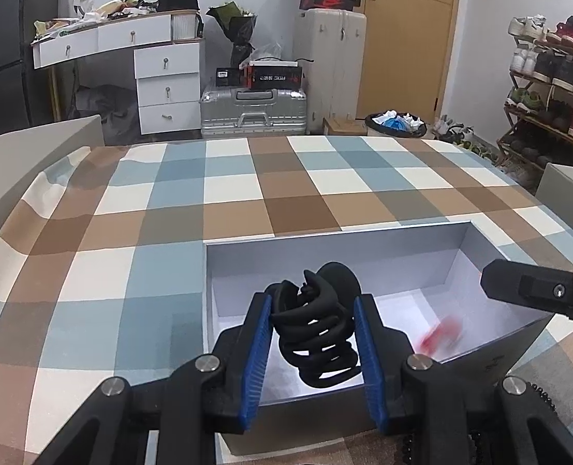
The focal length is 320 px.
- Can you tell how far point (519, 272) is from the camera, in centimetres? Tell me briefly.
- Roughly 11.0 centimeters from the viewpoint.
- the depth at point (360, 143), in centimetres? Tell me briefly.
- It's roughly 50.2 centimeters from the lens.
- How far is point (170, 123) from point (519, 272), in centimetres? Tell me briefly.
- About 168.9 centimeters.
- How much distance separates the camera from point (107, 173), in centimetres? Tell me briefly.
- About 37.6 centimeters.
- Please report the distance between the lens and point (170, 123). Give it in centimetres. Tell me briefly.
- It's about 152.6 centimeters away.
